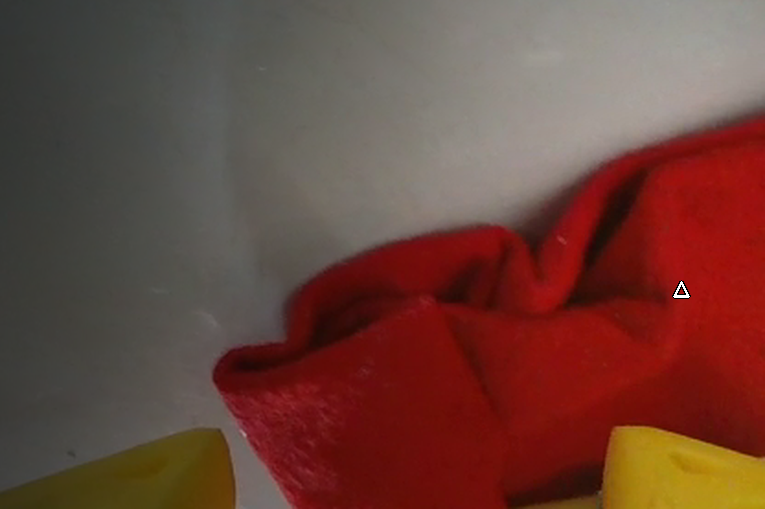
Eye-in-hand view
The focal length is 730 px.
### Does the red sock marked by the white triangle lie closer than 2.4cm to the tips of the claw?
nope

